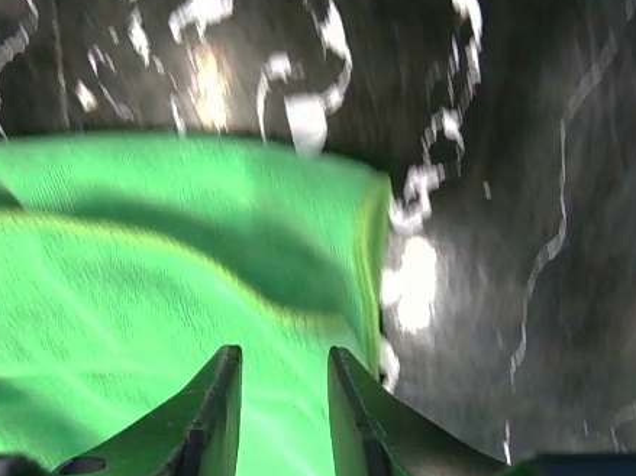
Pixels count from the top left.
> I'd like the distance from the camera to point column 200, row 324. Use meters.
It's roughly 0.197m from the lens.
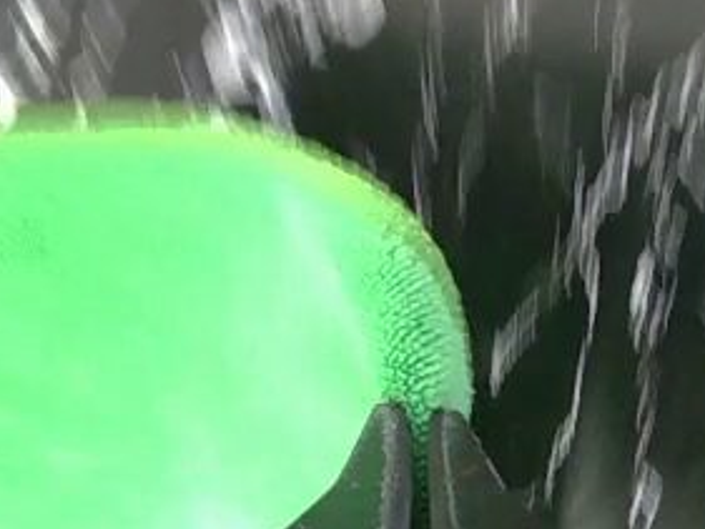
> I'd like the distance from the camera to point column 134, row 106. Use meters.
It's roughly 0.398m from the lens.
